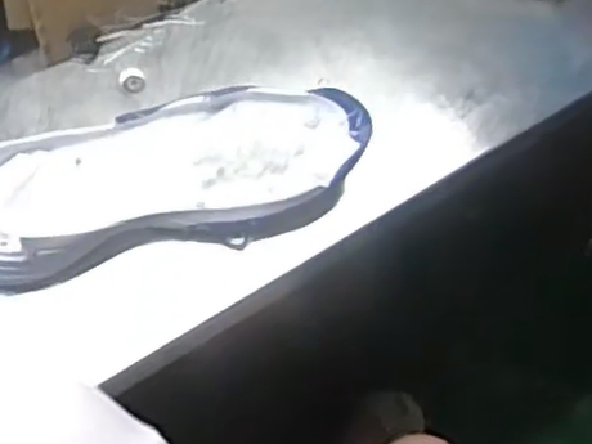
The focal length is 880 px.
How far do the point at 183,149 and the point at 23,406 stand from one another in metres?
0.304

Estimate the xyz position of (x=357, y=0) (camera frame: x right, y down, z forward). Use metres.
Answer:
(0.046, -0.171, 0.682)

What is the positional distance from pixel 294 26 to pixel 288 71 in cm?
4.2

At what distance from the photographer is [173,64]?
628mm

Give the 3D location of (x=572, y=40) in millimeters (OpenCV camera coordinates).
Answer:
(205, -139, 699)

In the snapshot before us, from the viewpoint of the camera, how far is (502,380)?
1.258 m

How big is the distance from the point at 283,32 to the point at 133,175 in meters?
0.171

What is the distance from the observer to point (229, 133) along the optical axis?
59.8 centimetres

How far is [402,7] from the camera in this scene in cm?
69.1

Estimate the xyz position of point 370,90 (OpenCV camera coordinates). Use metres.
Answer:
(0.051, -0.096, 0.648)

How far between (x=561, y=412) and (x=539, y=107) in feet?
2.415

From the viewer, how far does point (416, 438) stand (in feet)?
2.631

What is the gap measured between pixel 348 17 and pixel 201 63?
0.123 metres

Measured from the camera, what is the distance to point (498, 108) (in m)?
0.656

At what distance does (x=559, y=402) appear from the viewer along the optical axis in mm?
1276

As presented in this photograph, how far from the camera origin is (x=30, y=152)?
1.794ft

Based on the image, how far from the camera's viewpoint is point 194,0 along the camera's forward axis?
0.653m
